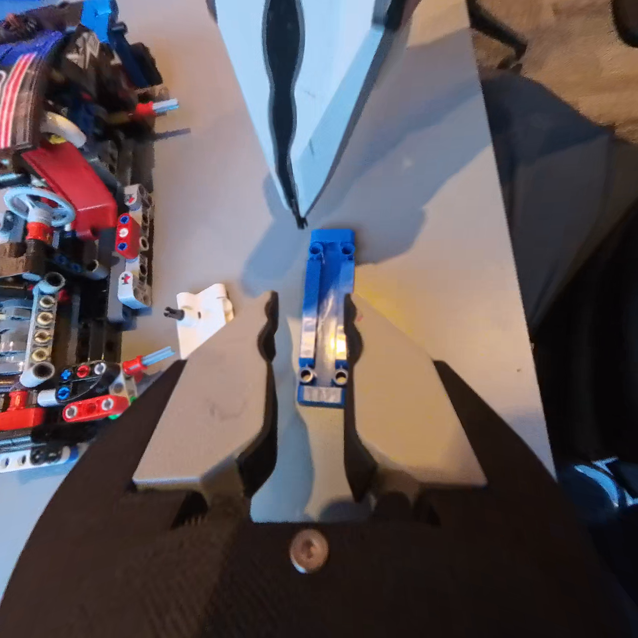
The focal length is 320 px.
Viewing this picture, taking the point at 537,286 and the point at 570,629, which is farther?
the point at 537,286

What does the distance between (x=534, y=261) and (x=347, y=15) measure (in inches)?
8.00

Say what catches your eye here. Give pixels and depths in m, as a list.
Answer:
- pale table (199, 208): 0.191 m

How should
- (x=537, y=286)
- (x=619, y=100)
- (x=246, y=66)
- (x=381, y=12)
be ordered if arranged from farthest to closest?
1. (x=619, y=100)
2. (x=537, y=286)
3. (x=246, y=66)
4. (x=381, y=12)

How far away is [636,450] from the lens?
0.141m

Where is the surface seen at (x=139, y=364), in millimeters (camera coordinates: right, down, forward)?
(-81, 20, 144)

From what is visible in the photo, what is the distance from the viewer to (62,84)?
0.480 feet

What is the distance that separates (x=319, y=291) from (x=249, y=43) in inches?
3.84

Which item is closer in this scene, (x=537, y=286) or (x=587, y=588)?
(x=587, y=588)

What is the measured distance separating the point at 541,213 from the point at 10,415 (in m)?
0.323

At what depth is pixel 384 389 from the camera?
0.276 feet

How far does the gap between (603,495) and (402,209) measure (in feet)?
0.538

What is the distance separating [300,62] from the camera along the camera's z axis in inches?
3.98

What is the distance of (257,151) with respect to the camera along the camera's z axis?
0.200m

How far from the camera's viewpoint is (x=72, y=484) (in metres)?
0.061

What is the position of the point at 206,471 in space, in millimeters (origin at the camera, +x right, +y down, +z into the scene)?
(-23, 31, 64)

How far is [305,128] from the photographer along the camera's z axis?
0.111 m

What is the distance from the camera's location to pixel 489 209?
0.172 m
